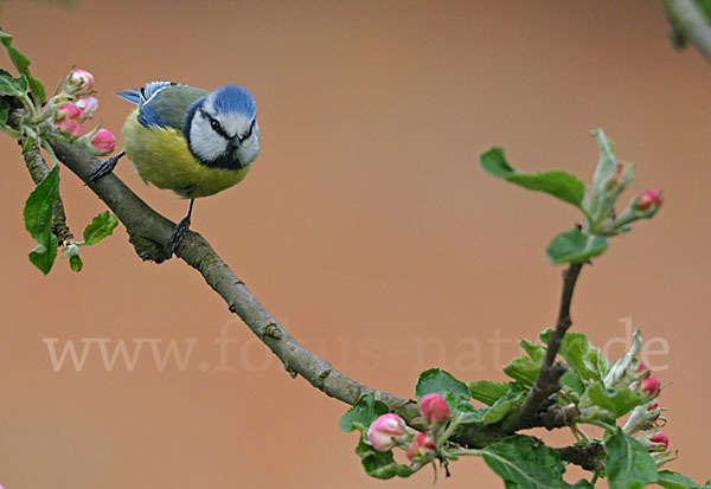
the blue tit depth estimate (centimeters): 48.8
